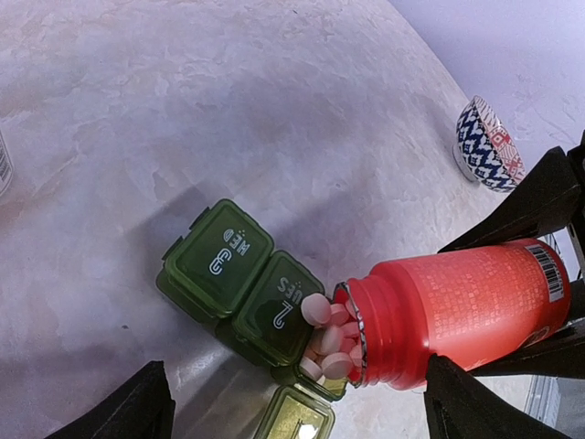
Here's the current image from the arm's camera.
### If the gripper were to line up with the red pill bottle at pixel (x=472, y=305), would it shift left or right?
right

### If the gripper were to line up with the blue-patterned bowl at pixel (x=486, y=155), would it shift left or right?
right

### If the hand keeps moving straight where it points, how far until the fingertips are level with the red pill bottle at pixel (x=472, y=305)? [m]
0.012 metres

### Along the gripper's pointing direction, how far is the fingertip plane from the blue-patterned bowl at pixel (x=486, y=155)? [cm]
20.6 centimetres

